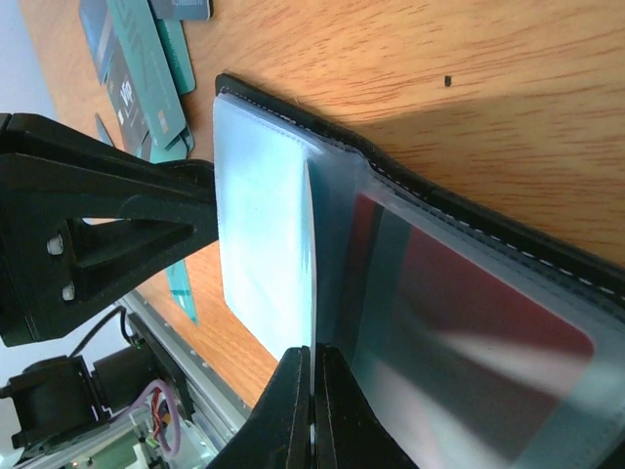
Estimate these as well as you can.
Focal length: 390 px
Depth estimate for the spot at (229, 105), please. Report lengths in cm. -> I'd say 12.2 centimetres.
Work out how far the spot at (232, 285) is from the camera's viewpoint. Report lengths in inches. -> 6.3 inches or so.
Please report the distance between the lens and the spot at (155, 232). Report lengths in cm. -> 16.2 centimetres, roughly.
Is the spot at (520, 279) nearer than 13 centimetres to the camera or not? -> yes
